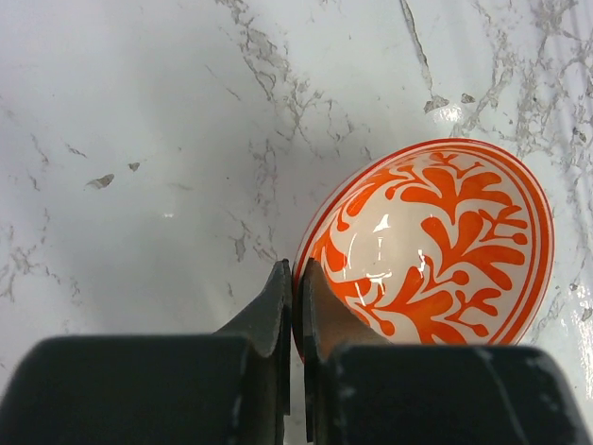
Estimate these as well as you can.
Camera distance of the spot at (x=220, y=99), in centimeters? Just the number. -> 17.3
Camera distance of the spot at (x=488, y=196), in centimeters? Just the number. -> 15.8
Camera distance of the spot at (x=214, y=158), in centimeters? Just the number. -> 17.5
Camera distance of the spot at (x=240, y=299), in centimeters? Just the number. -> 18.6
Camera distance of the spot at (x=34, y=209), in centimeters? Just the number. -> 15.9
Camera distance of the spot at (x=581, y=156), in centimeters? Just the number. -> 23.1
